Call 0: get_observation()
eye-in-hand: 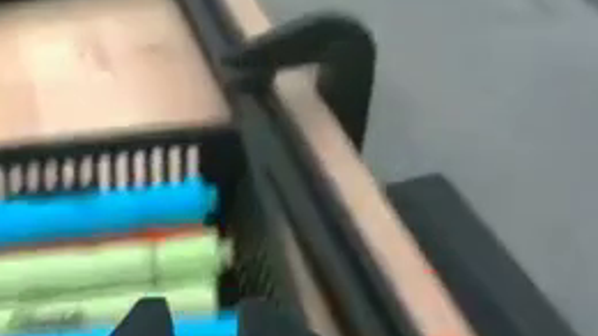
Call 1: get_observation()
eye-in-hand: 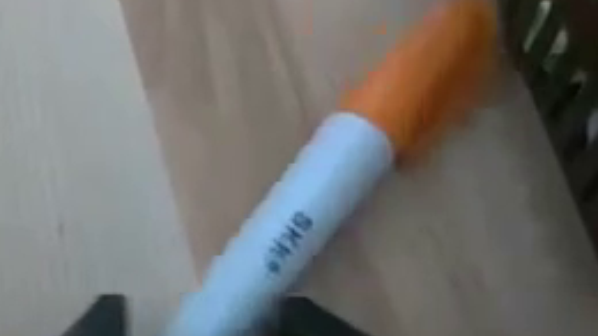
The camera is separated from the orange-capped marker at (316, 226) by 9 cm.
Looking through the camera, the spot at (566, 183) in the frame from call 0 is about 161 cm away.
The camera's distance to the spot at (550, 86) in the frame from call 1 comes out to 11 cm.
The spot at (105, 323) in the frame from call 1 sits 9 cm from the camera.
